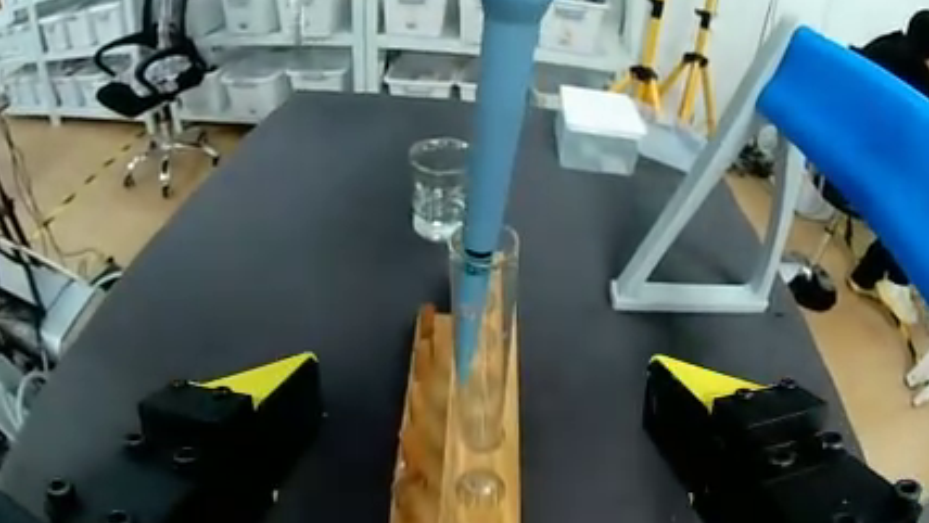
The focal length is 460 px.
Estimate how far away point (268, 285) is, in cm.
37.4
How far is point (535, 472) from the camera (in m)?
0.26
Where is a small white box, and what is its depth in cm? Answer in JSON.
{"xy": [600, 129], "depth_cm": 55.0}
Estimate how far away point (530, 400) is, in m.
0.31
